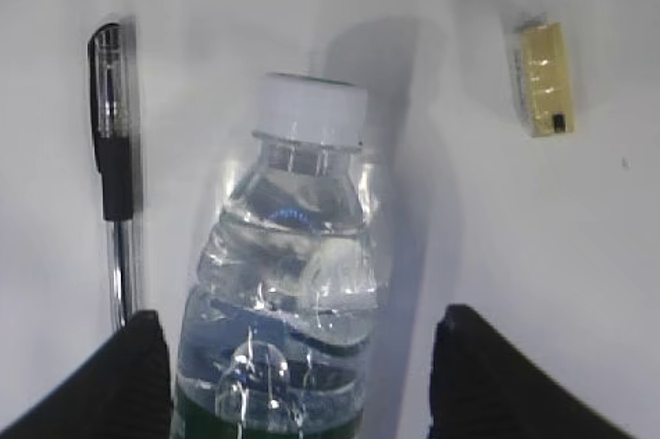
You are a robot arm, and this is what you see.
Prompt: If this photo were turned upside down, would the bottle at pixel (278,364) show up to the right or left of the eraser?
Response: right

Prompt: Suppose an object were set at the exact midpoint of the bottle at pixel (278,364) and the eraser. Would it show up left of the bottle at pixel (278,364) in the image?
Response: no

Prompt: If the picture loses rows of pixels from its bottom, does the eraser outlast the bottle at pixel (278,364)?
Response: yes

